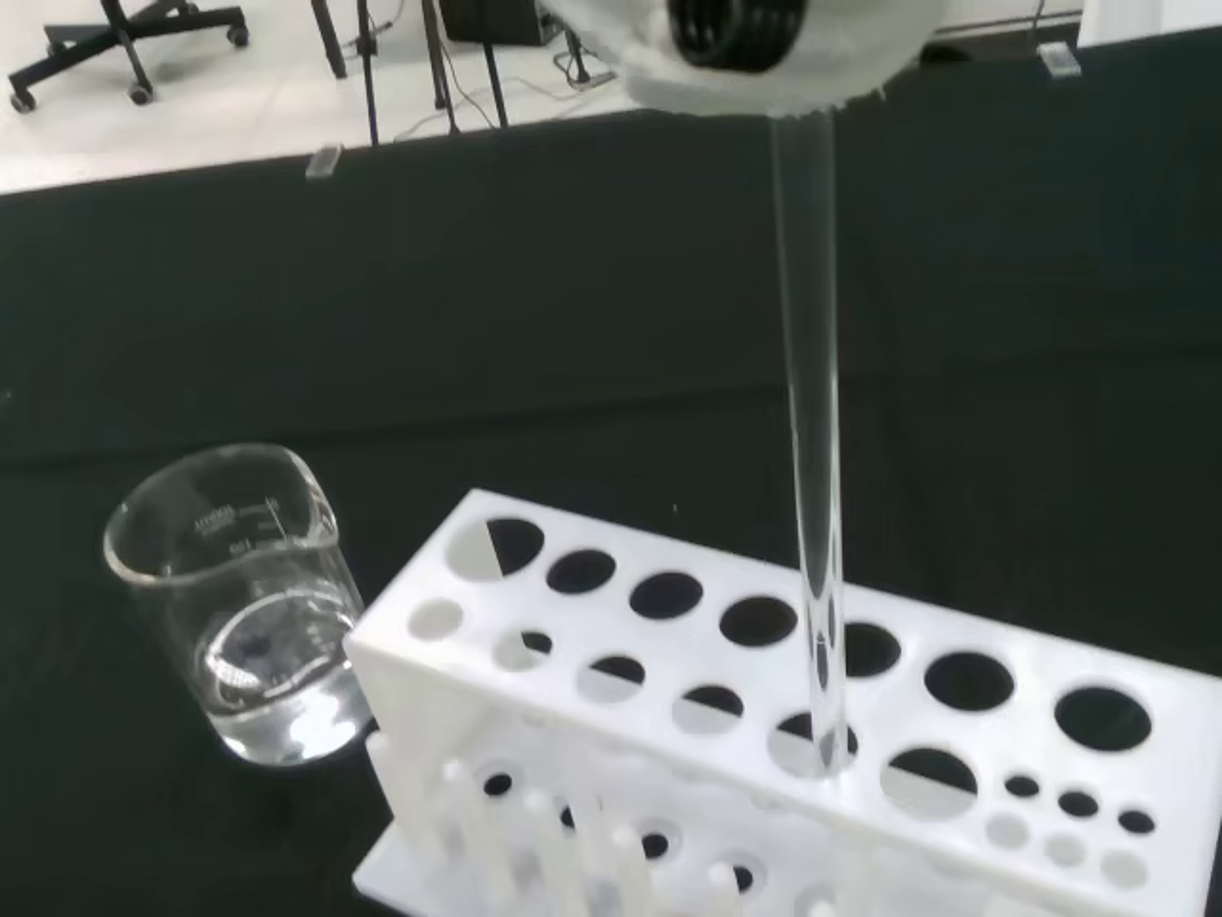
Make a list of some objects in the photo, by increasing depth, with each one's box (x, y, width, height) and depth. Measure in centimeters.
1. white plastic test tube rack: [348, 491, 874, 426], 30.5 cm
2. clear glass beaker: [103, 445, 267, 321], 43.2 cm

